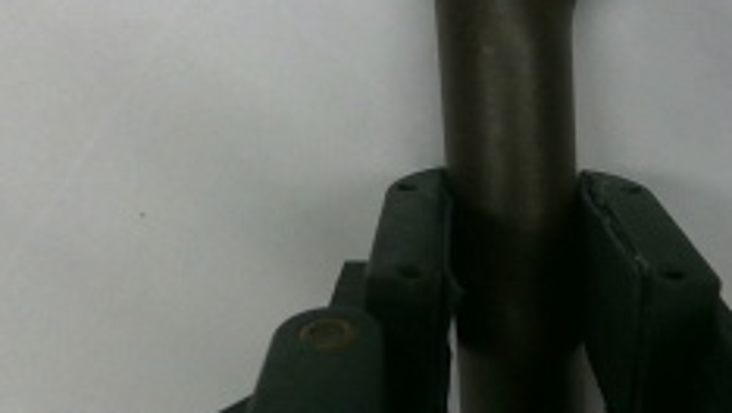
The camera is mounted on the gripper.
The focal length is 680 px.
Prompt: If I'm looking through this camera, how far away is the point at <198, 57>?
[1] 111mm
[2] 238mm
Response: [1] 111mm

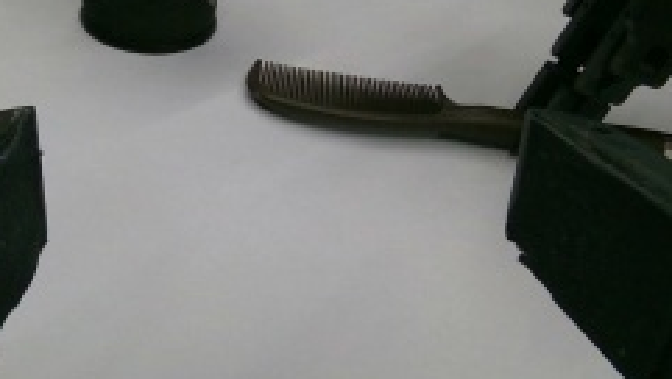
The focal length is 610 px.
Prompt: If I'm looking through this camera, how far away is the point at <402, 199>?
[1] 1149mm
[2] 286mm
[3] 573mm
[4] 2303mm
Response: [2] 286mm

